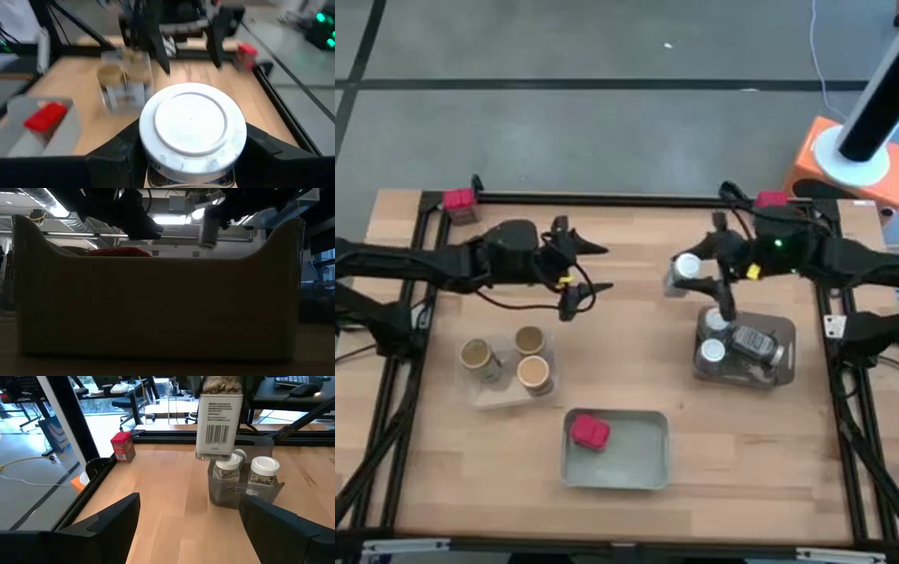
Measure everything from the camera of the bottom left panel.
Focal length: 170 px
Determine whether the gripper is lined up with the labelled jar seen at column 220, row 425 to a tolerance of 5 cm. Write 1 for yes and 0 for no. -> 0
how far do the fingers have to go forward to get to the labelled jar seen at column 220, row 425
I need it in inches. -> Still 3.8 in.
